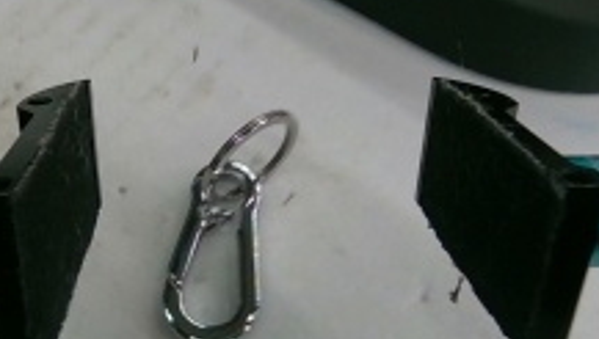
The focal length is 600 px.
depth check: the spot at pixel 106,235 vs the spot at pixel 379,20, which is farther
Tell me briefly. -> The spot at pixel 379,20 is farther.
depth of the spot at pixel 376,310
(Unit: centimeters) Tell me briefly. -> 15.0 cm.
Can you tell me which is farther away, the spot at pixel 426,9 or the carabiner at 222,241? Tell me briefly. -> The spot at pixel 426,9 is farther.
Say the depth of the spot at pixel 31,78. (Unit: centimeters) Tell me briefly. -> Around 16.9 cm.
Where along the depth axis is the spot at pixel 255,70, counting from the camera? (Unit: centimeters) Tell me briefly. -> Roughly 18.6 cm from the viewpoint.
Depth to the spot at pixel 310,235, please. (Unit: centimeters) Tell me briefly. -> Depth: 15.8 cm.
